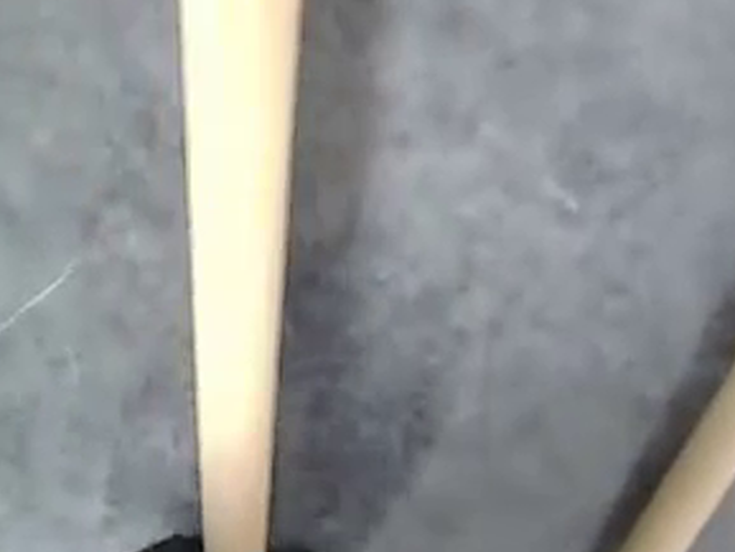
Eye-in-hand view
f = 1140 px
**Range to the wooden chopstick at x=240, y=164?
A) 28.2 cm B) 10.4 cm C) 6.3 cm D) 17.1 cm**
B

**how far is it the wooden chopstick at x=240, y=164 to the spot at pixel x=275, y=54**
1.0 cm

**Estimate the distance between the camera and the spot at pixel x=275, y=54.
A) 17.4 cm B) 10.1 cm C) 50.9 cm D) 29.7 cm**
B

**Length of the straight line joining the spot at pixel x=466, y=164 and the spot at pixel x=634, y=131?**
1.6 cm

